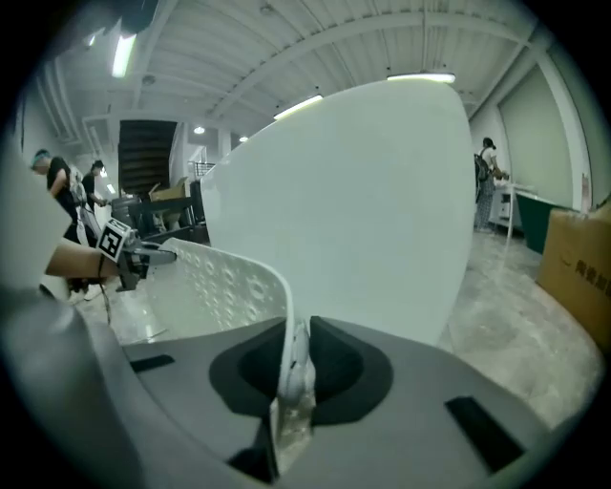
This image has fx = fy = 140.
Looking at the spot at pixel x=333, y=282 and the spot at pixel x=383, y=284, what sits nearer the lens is the spot at pixel x=383, y=284.
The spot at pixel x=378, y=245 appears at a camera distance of 0.183 metres.
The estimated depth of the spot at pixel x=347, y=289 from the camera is 0.230 metres.
